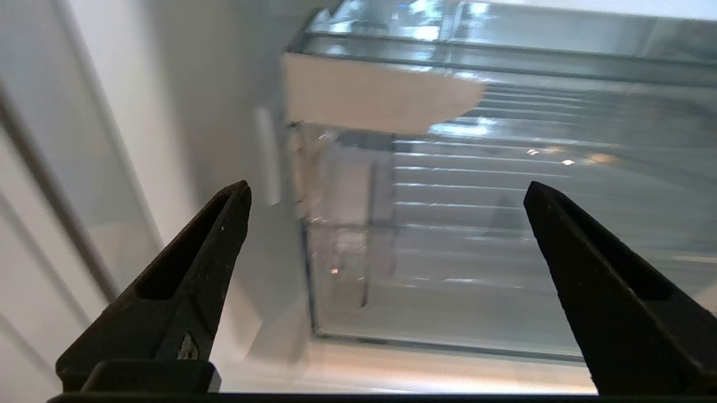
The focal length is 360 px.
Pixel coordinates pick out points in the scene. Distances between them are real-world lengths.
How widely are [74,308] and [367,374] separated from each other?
0.159m

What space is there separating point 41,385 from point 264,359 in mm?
183

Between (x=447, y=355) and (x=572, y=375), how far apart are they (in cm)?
6.2

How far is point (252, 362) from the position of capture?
174mm

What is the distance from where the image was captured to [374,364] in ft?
0.567

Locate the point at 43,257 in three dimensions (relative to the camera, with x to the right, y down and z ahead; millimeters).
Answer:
(-147, 27, 169)

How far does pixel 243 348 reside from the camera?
0.171m

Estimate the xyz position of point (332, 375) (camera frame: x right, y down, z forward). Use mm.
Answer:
(-13, 85, 174)

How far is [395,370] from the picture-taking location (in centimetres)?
17.3

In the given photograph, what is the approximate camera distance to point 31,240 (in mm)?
163

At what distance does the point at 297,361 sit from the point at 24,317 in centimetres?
15.3

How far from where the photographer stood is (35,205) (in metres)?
0.153

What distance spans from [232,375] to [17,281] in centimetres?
11.5

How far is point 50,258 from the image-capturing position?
0.170m

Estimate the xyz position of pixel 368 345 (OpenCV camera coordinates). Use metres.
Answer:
(0.005, 0.069, 0.172)

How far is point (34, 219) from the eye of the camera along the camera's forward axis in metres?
0.157

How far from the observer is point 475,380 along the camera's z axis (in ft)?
0.567
